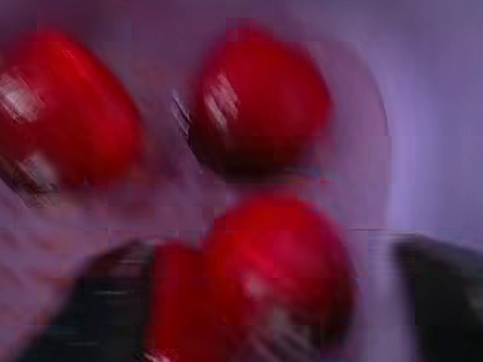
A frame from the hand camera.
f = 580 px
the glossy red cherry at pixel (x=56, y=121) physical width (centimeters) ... 3
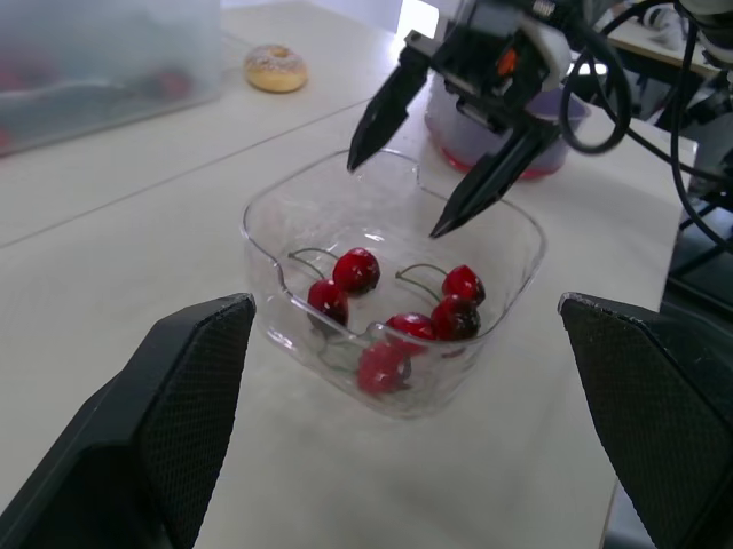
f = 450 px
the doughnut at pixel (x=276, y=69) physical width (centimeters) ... 8
